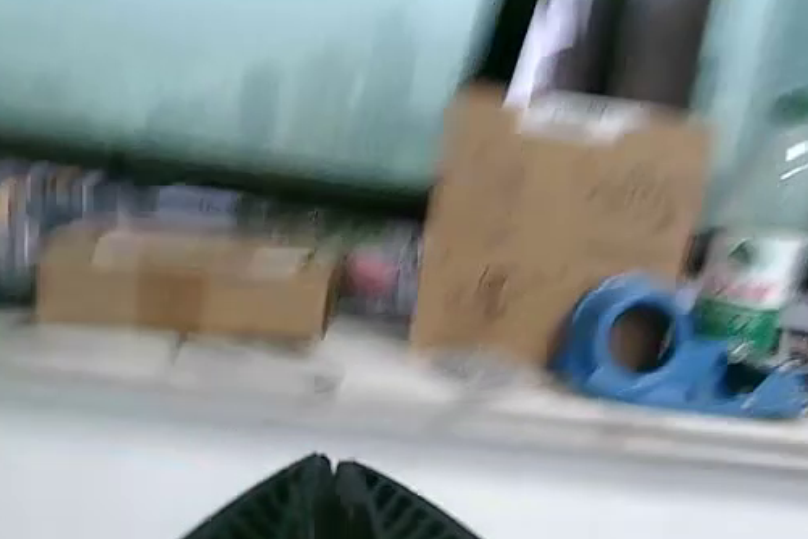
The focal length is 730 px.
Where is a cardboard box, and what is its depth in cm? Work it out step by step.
Location: (563, 194)
Opposite edges: (430, 210), (687, 248)
Span in the image = sqrt((687 - 430)^2 + (248 - 210)^2) = 260 px
Real span: about 19.5 cm
Distance = focal length * real span / span in the image = 730 * 19.5 / 260 = 54.8 cm
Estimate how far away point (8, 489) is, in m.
0.532
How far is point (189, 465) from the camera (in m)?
0.534
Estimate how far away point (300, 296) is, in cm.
48.4
